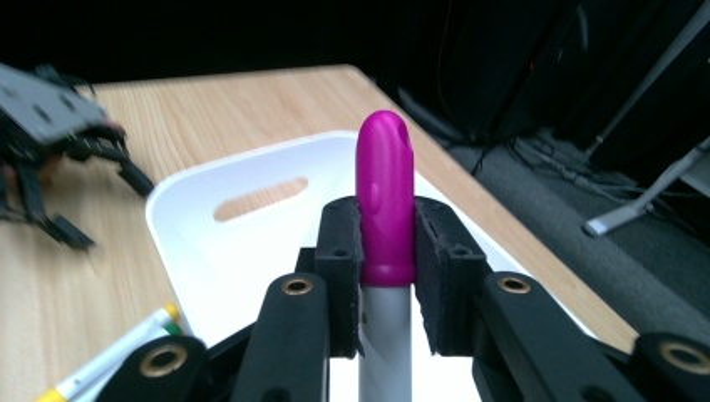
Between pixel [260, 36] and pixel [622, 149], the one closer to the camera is pixel [260, 36].
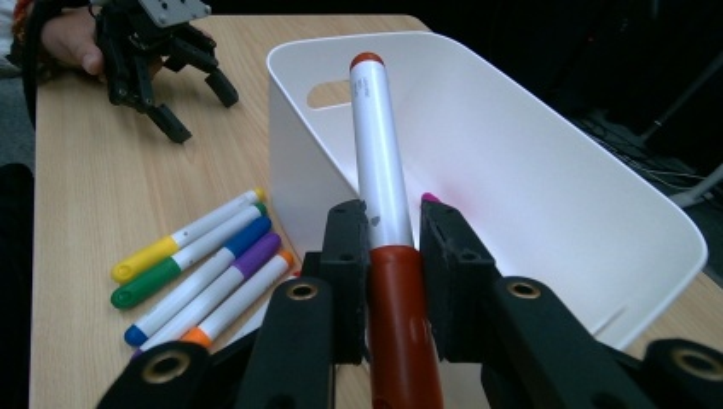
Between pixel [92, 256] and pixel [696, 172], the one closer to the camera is pixel [92, 256].
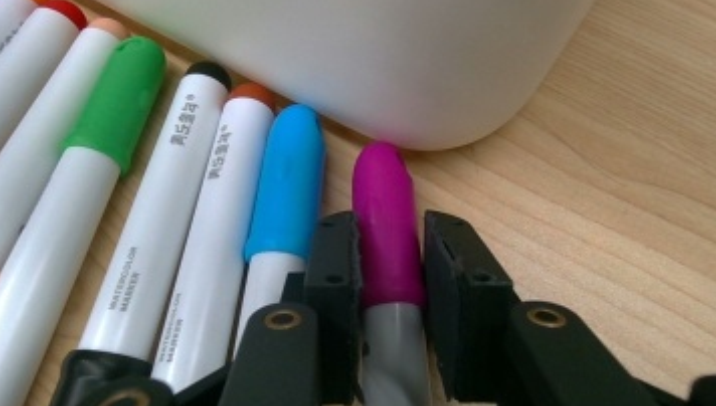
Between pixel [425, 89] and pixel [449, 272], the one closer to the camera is pixel [449, 272].
